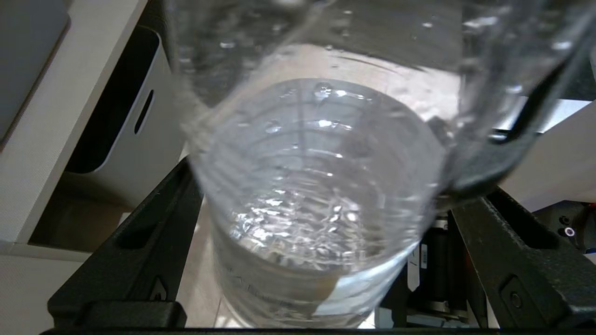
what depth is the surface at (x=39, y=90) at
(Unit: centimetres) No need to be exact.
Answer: 31
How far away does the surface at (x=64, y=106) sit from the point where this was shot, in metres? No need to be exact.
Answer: 0.31
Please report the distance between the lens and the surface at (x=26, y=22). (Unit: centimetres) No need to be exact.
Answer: 28
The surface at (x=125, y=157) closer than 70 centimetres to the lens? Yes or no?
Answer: yes
